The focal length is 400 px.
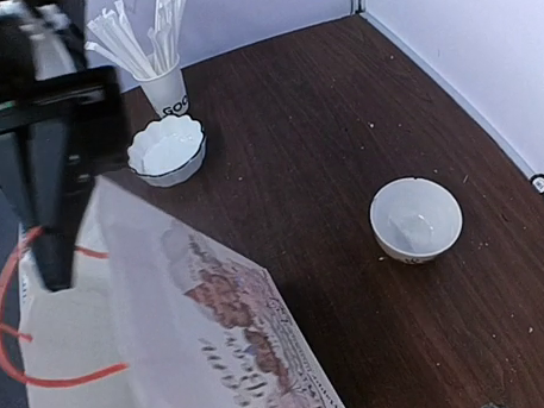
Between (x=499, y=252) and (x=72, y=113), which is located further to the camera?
(x=499, y=252)

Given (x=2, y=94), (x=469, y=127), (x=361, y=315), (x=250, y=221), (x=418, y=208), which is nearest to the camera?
(x=2, y=94)

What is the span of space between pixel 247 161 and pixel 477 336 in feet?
1.423

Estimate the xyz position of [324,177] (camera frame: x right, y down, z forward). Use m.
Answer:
(0.080, -0.040, 0.612)

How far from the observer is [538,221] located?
50.9 centimetres

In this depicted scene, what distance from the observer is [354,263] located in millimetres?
522

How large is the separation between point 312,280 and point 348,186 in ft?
0.527

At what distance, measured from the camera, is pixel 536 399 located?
14.65 inches

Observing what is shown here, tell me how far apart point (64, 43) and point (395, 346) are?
0.451 m

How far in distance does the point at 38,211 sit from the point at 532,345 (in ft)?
1.732

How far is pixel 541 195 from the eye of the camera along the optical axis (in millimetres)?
534

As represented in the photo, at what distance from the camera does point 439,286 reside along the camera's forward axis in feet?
1.583

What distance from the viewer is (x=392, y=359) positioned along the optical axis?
44.0 cm

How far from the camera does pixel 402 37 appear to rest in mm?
807

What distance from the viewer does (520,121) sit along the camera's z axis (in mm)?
569

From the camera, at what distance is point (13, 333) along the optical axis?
0.528 metres

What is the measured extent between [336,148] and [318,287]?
0.241m

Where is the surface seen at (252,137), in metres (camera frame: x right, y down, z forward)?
(-0.033, -0.113, 0.683)

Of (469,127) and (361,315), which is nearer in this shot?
(361,315)

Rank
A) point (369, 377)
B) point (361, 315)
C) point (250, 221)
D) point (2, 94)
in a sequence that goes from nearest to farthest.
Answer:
point (2, 94), point (369, 377), point (361, 315), point (250, 221)

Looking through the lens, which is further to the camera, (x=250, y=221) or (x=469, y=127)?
(x=469, y=127)

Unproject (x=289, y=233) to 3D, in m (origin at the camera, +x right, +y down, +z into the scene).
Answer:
(0.025, 0.042, 0.563)

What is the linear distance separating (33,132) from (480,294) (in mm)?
507
